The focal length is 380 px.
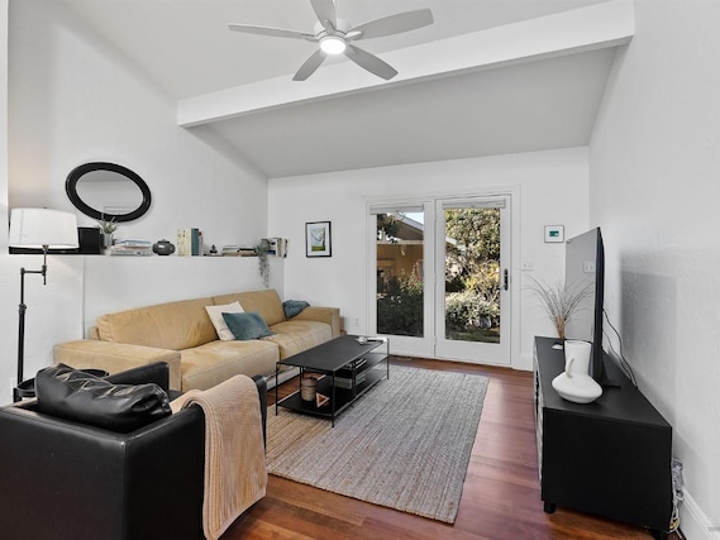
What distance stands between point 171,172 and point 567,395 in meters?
4.01

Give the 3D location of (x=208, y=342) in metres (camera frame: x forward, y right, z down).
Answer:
(3.71, -1.52, 0.72)

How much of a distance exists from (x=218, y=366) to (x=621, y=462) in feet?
8.30

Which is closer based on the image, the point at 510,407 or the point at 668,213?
the point at 668,213

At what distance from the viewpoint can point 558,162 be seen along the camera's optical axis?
418cm

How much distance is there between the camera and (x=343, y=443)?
2.48 metres

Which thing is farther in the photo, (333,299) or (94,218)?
(333,299)

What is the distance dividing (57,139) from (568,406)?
3.95 meters

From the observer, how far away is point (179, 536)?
1.34 meters

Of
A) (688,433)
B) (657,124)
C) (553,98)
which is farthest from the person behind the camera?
(553,98)

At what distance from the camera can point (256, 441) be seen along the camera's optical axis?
5.62ft

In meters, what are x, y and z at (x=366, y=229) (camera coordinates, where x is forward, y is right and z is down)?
(5.07, 0.07, -0.55)

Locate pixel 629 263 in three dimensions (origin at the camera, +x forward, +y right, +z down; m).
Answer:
(2.52, 1.75, -0.04)

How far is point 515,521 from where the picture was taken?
1.77 m

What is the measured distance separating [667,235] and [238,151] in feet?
14.8

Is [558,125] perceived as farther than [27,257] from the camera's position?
Yes

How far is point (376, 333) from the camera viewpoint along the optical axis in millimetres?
5073

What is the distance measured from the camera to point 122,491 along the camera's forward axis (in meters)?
1.16

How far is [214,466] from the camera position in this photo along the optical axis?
1.46 metres

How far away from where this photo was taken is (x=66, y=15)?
9.67 ft

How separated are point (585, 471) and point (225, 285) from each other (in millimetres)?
3879

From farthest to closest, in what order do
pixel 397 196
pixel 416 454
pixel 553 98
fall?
pixel 397 196
pixel 553 98
pixel 416 454

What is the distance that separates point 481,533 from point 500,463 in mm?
661
